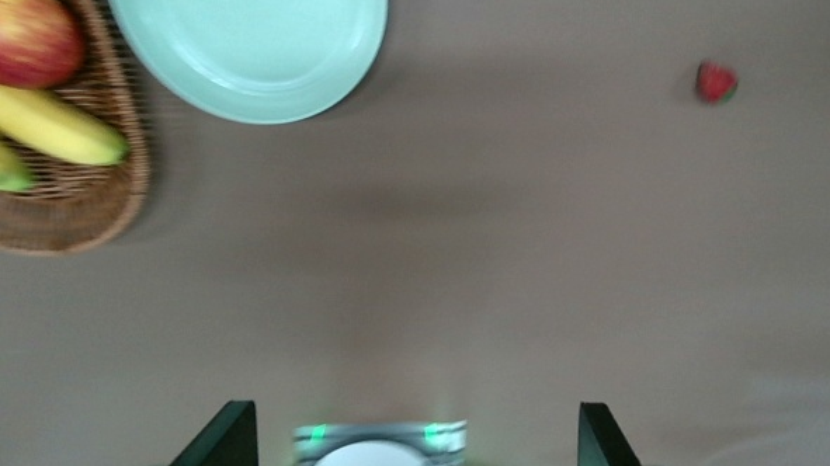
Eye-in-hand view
fingertips → the red-yellow apple (centimetres): 38.0
alignment offset from the tool axis to the basket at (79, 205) (centimetres): 31.8 to the left, then 3.7 up
fingertips to the red strawberry (centimetres): 41.4
the basket forward distance from tips along the gripper's axis (centimetres): 31.2
